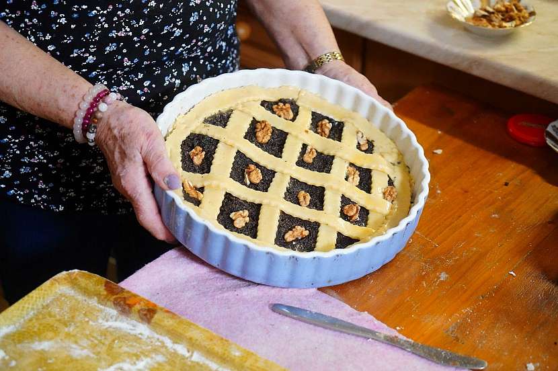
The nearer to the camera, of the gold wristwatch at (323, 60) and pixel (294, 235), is pixel (294, 235).
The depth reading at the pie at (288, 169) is 99.6 cm.
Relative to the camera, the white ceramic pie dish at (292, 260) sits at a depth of 87.8 cm.
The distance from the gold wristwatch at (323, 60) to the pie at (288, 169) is 21.0 cm.
